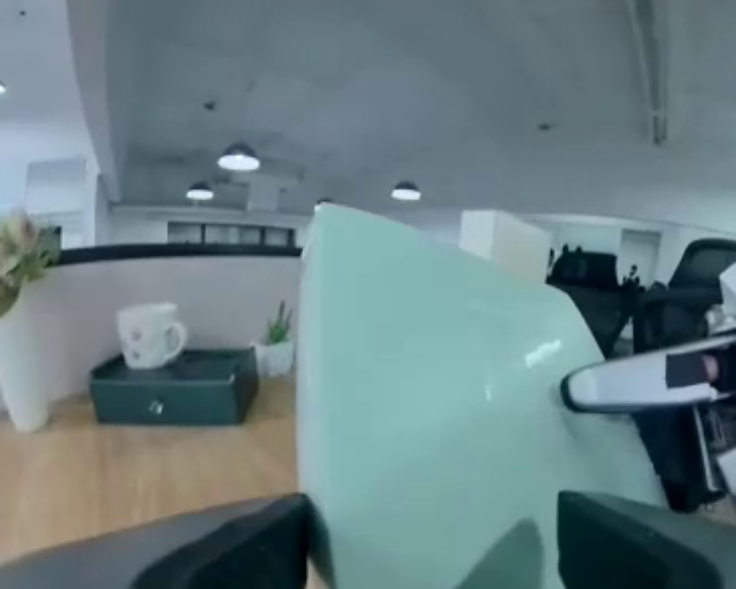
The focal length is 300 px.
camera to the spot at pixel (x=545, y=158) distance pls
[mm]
4719 mm
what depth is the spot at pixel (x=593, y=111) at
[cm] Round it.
340 cm
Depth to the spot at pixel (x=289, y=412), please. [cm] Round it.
46 cm
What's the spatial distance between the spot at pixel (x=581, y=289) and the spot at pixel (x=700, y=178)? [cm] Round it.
446 cm
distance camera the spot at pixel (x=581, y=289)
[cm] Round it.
123 cm
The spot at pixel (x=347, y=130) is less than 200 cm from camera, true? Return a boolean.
false
